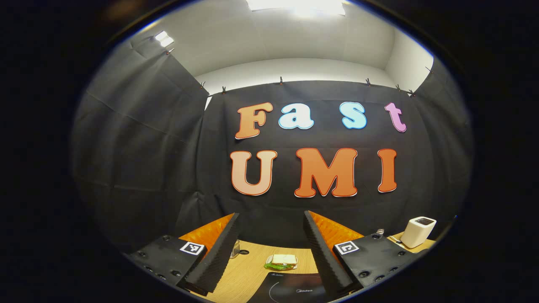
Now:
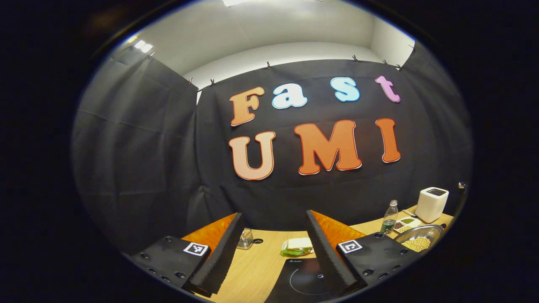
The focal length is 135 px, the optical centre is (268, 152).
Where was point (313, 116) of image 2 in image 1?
[316, 140]
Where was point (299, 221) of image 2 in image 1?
[287, 238]
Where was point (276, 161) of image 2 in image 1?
[273, 180]
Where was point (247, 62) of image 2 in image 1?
[262, 73]
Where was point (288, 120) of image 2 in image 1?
[292, 141]
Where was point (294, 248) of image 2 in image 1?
[278, 263]
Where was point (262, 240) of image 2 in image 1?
[247, 252]
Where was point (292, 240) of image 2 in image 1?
[277, 255]
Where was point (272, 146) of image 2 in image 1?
[272, 165]
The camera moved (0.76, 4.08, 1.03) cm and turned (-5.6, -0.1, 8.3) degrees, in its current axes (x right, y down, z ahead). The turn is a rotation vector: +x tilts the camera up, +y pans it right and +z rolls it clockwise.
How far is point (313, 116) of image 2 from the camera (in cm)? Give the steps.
Match in image 1: (316, 140)
Lens distortion: too large to triangulate
Estimated depth ≈ 70.1 cm
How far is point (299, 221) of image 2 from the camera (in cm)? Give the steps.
Match in image 1: (287, 238)
Lens distortion: too large to triangulate
Estimated depth ≈ 67.3 cm
